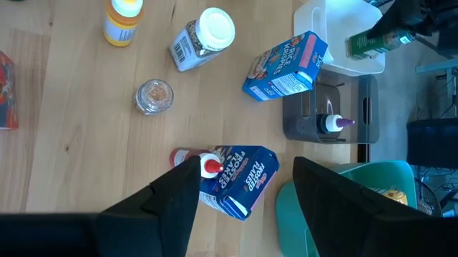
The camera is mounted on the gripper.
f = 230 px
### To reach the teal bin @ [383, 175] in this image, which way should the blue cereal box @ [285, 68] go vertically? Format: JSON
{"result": "down"}

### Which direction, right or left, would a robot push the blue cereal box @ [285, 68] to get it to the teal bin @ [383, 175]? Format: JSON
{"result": "right"}

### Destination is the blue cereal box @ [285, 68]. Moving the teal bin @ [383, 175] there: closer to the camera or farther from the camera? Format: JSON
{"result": "closer"}

